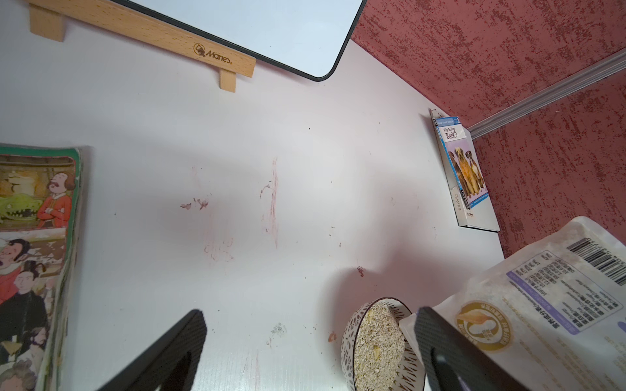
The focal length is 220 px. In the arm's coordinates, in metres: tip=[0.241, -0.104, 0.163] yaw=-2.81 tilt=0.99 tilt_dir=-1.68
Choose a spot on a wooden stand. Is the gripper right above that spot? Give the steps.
Wooden stand: pixel (103, 14)
Where the gripper would land: (224, 302)
Offset right in the picture: about -0.139 m
Offset up in the picture: about 0.209 m
Picture right, in the arm's axes = (cos(yaw), sin(yaw)) = (cos(-2.81), sin(-2.81)) = (-0.946, -0.326)
Picture up, in the arm's axes = (-sin(yaw), cos(yaw)) = (0.326, -0.946)
Move = offset right * picture right + offset up * picture up = -0.139 * (-0.946, -0.326) + 0.209 * (0.326, -0.946) = (0.200, -0.152) m
Goal = tip + move = (0.241, -0.104) + (0.200, -0.152) = (0.441, -0.256) m
Length of the move = sqrt(0.200^2 + (-0.152)^2) = 0.251 m
Lined up (within 0.02 m)? 0.251 >= 0.02, so no
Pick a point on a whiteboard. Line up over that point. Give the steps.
Whiteboard: pixel (296, 34)
Where the gripper would land: (224, 302)
Offset right in the picture: about 0.023 m
Offset up in the picture: about 0.273 m
Picture right, in the arm's axes = (cos(yaw), sin(yaw)) = (cos(-2.81), sin(-2.81)) = (-0.946, -0.326)
Picture up, in the arm's axes = (-sin(yaw), cos(yaw)) = (0.326, -0.946)
Move = offset right * picture right + offset up * picture up = 0.023 * (-0.946, -0.326) + 0.273 * (0.326, -0.946) = (0.067, -0.266) m
Goal = tip + move = (0.241, -0.104) + (0.067, -0.266) = (0.308, -0.370) m
Length of the move = sqrt(0.067^2 + (-0.266)^2) = 0.274 m
Lined up before the move (within 0.02 m)? 0.274 >= 0.02, so no
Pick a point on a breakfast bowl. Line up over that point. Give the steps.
Breakfast bowl: pixel (409, 378)
Where the gripper would land: (224, 302)
Offset right in the picture: about 0.210 m
Offset up in the picture: about -0.080 m
Picture right, in the arm's axes = (cos(yaw), sin(yaw)) = (cos(-2.81), sin(-2.81)) = (-0.946, -0.326)
Picture up, in the arm's axes = (-sin(yaw), cos(yaw)) = (0.326, -0.946)
Move = offset right * picture right + offset up * picture up = 0.210 * (-0.946, -0.326) + (-0.080) * (0.326, -0.946) = (-0.225, 0.007) m
Goal = tip + move = (0.241, -0.104) + (-0.225, 0.007) = (0.016, -0.097) m
Length of the move = sqrt((-0.225)^2 + 0.007^2) = 0.225 m
Lined up before the move (within 0.02 m)? 0.225 >= 0.02, so no
